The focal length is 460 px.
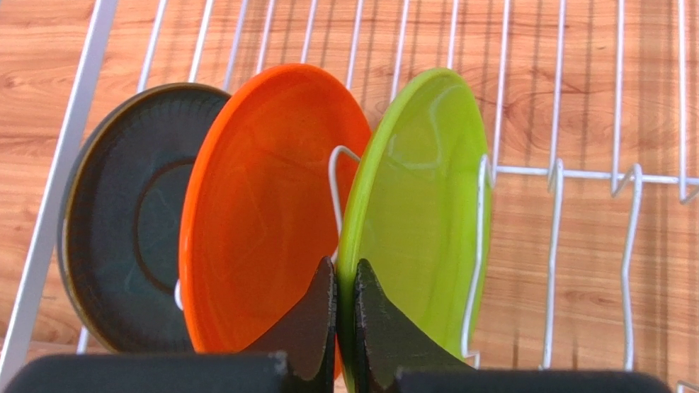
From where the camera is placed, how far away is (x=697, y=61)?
0.265 meters

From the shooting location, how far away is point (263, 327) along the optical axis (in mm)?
173

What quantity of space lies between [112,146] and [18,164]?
23.0 cm

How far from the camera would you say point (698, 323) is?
0.763ft

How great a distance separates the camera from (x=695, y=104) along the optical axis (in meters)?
0.259

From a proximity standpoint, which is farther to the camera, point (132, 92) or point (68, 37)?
point (68, 37)

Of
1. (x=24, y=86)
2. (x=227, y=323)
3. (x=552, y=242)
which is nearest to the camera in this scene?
(x=227, y=323)

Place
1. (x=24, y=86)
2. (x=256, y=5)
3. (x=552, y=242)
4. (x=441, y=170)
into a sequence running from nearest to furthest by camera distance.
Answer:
(x=441, y=170) < (x=552, y=242) < (x=256, y=5) < (x=24, y=86)

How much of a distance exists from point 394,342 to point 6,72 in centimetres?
43.2

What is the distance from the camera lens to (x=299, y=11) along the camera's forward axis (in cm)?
33.0

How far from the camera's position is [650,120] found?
0.262 metres

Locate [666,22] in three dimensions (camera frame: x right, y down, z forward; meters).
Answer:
(0.190, -0.104, 0.274)

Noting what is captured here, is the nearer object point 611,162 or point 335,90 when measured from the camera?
point 335,90

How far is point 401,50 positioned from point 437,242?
0.156 metres

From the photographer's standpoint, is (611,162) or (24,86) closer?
(611,162)

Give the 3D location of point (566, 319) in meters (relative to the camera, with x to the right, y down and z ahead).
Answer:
(0.118, 0.067, 0.246)

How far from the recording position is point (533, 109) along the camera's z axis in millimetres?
278

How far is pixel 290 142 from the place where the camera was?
0.629 ft

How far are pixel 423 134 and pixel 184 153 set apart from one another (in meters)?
0.114

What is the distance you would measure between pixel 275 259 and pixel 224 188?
1.61 inches

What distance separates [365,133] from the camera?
240 millimetres

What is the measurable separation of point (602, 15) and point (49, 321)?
41.5cm

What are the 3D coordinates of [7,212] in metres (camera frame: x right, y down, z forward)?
(-0.257, 0.012, 0.343)
